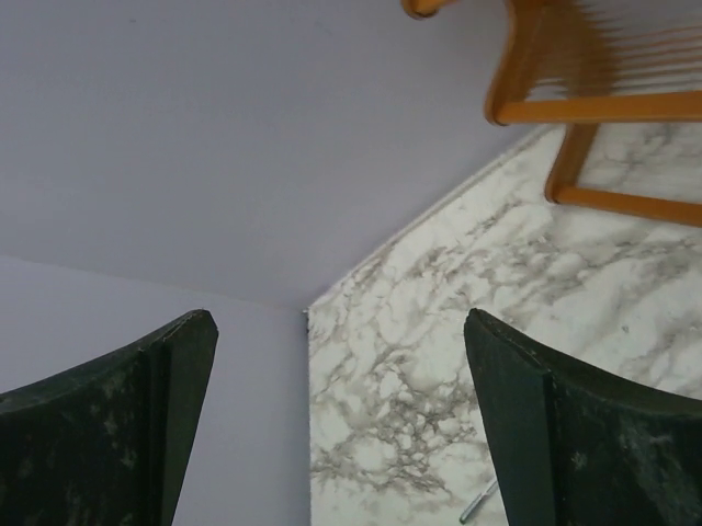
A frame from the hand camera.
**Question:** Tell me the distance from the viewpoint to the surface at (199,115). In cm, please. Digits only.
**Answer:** 54.4

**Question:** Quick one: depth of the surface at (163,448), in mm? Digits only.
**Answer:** 109

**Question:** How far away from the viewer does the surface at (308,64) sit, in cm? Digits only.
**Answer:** 49.7

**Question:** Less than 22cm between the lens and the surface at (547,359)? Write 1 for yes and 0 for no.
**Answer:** 1

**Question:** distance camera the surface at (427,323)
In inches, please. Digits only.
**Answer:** 26.8

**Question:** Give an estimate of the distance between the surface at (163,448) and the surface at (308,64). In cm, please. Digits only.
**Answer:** 47.9

